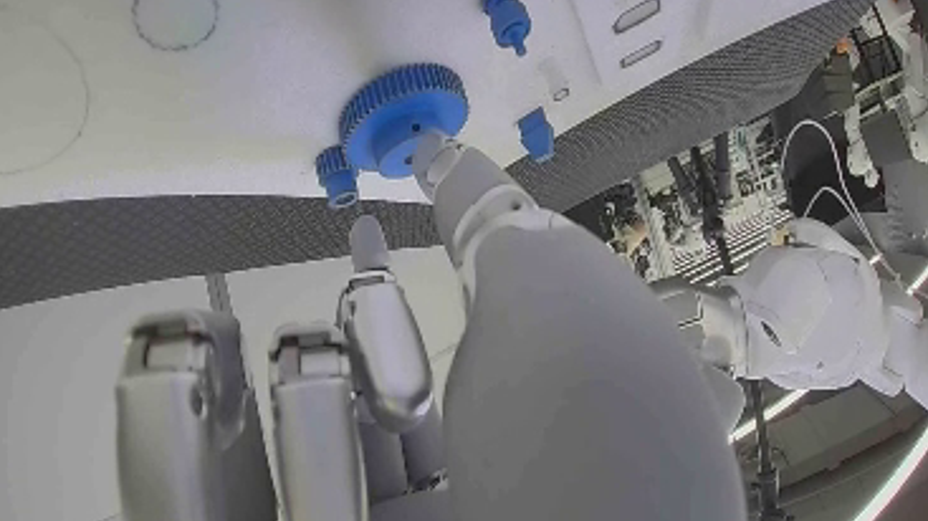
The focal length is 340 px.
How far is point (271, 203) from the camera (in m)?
0.20
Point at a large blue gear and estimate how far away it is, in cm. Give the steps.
Position in the image: (383, 122)
Opposite edges: (350, 163), (452, 72)
Apparent size = sqrt((452 - 350)**2 + (163 - 72)**2) = 137 px
Actual size ~ 5.8 cm
Distance from the camera = focal length * actual size / apparent size = 340 * 5.8 / 137 = 14.4 cm
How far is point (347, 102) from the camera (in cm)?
13.8
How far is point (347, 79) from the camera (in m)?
0.12
